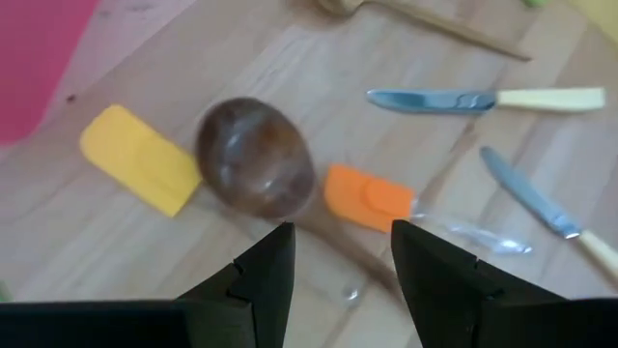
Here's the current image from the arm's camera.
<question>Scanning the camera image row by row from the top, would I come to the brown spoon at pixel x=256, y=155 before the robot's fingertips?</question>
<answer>Yes.</answer>
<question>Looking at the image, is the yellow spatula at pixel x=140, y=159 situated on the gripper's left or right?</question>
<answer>Left, judging by the image.</answer>
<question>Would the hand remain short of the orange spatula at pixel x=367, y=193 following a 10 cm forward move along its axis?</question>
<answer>no</answer>
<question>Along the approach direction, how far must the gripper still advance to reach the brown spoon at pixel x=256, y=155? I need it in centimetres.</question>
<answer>Approximately 6.0 cm.</answer>
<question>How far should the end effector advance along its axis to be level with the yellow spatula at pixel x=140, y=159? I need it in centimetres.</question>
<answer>I'd say 6.2 cm.</answer>
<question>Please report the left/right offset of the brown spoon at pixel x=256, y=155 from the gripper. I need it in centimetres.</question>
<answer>Roughly 3.9 cm left.</answer>
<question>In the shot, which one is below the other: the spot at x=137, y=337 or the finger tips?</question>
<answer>The spot at x=137, y=337 appears below the finger tips in the shot.</answer>
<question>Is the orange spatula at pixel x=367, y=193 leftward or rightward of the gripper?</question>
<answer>Hmm, right.</answer>
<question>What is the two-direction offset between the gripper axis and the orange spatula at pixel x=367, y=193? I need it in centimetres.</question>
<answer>Shift 2.5 cm right and 2.2 cm down.</answer>
